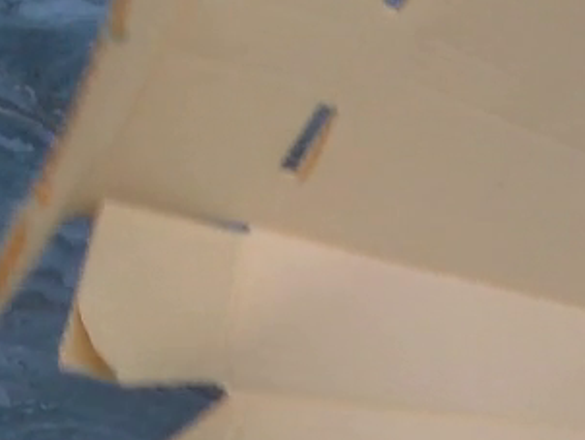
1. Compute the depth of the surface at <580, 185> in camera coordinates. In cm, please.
19
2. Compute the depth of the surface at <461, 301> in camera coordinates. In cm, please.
21
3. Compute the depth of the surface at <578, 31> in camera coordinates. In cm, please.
16
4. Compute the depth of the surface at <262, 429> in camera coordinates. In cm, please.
19
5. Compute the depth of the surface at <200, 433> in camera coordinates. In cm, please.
18
